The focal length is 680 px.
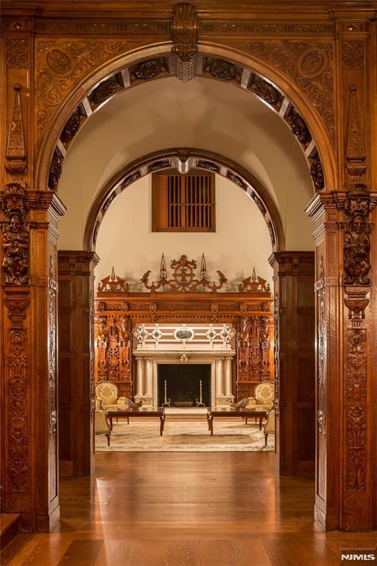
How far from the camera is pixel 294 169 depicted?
8.37m

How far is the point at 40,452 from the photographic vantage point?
551cm

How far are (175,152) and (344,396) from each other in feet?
14.7

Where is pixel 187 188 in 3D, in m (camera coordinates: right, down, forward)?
(-0.03, -2.29, 16.38)

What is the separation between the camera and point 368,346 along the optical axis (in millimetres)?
5535

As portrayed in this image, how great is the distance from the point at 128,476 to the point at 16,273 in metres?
3.86

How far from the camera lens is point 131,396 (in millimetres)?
15656

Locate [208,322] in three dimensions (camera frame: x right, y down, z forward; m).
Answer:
(0.45, 0.92, 15.77)

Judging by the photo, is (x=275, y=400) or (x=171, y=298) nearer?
(x=275, y=400)

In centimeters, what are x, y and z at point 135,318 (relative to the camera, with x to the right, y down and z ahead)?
(-125, 82, 1579)

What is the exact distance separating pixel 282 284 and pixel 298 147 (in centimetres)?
174

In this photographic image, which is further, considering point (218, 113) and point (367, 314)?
point (218, 113)

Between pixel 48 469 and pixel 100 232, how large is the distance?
1057 centimetres

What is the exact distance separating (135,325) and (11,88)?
10579mm

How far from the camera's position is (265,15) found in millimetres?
5684

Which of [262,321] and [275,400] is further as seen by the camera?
[262,321]

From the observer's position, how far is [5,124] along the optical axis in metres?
5.56

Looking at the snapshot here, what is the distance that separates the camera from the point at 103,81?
5.78 metres

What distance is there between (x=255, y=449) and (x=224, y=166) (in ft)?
15.1

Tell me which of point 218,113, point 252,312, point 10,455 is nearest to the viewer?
point 10,455

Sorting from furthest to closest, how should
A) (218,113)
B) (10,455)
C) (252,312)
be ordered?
(252,312) → (218,113) → (10,455)

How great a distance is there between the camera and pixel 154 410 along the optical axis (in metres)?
15.8

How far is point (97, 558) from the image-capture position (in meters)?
4.91
